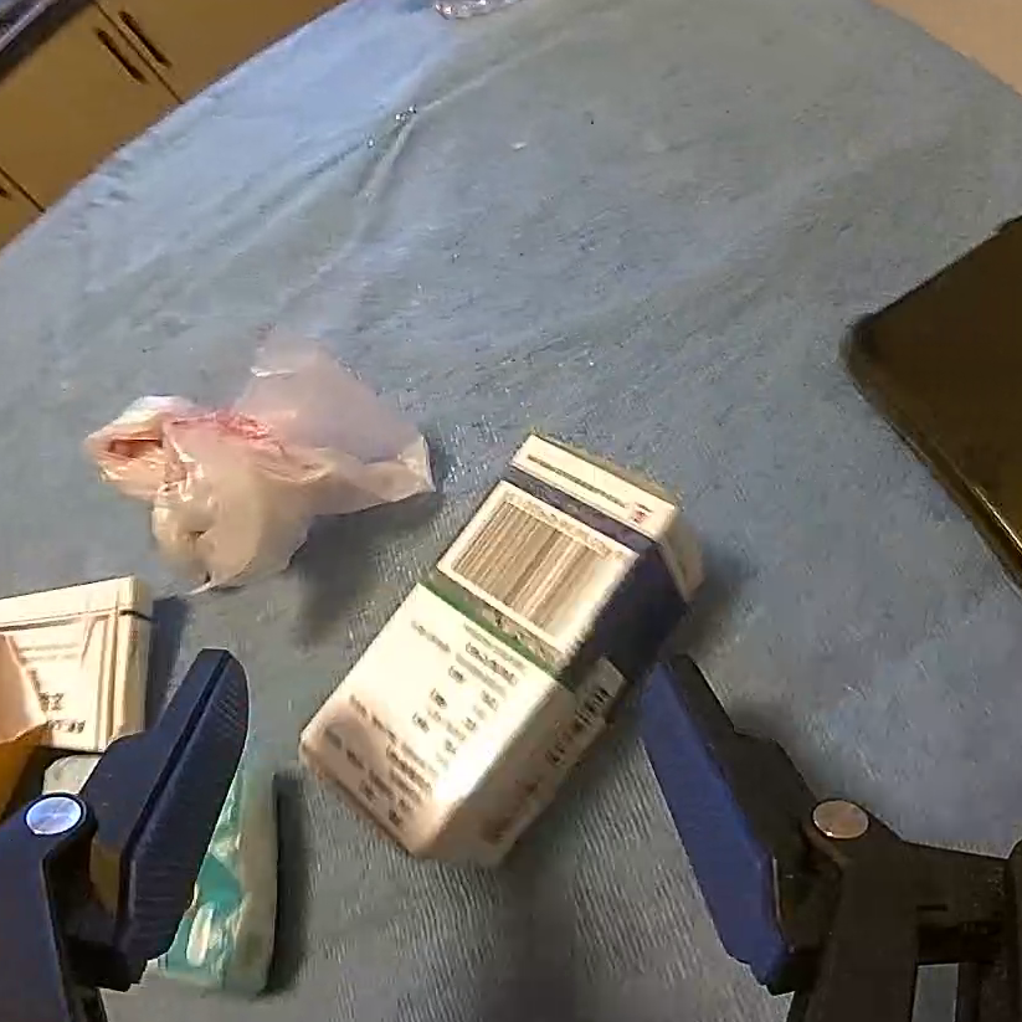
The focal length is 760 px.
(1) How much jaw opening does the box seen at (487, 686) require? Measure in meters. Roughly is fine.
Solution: 0.05
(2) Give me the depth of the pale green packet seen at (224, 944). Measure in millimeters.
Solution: 138
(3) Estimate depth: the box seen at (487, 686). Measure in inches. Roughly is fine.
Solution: 5
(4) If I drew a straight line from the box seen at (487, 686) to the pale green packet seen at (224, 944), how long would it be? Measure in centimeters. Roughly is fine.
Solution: 9
